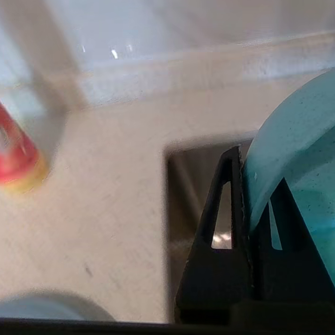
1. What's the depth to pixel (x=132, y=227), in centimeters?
28.6
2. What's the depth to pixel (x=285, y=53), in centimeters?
37.1
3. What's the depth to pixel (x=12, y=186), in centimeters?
32.8
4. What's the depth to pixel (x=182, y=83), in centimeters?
40.3
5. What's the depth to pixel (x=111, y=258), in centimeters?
27.0
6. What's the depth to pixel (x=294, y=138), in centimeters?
8.4
